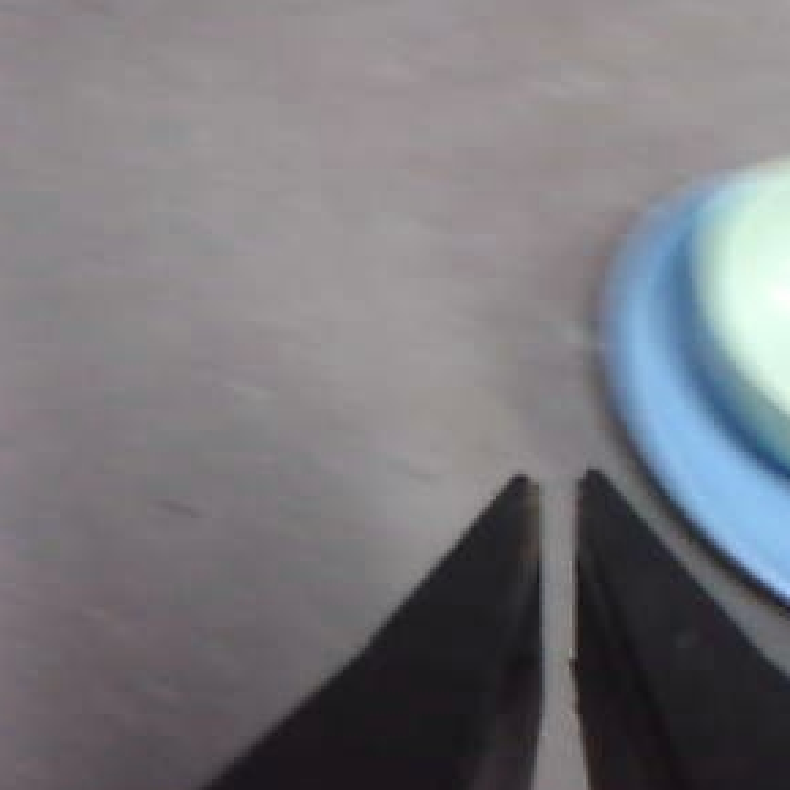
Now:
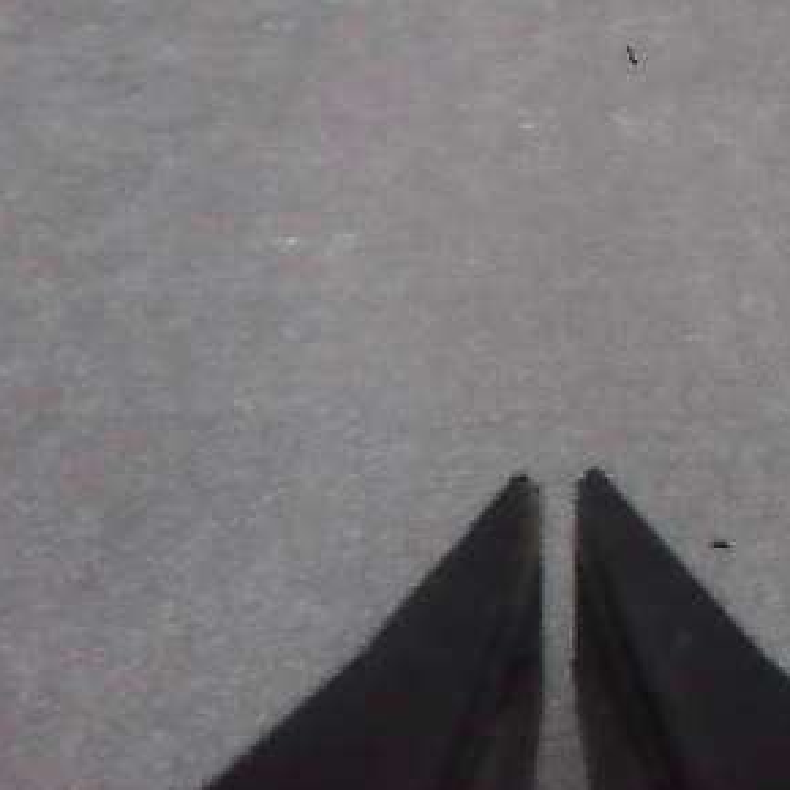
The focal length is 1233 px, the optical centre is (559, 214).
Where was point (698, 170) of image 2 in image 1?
[156, 145]
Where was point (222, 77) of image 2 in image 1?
out of view
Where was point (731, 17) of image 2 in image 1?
out of view
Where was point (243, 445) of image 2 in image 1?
out of view
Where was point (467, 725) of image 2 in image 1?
on the gripper
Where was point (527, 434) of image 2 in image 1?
[12, 441]
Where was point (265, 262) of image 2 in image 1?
out of view
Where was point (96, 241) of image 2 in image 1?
out of view
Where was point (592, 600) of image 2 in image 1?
on the gripper
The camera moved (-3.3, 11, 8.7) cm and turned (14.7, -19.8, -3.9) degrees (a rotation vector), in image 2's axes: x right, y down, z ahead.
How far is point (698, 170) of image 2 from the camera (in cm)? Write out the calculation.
Same point in image 1: (156, 145)
Lens distortion: small
Corrected for the turn = (156, 145) rotated by (-14.7, 19.8, 3.9) degrees = (589, 451)
Parallax in y = 451 - 170 = 281 px
Pixels from centre = 451 - 214 = 237 px
Depth = (focal length * move down - pixels from centre * move ahead) / parallax = (1233 * 11 - 237 * 8.7) / 281 = (13563 - 2061.9) / 281 = 11501.1 / 281 = 40.9 cm
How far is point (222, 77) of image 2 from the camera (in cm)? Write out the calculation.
Same point in image 1: out of view, so can't triangulate
Depth ~ 46.5 cm
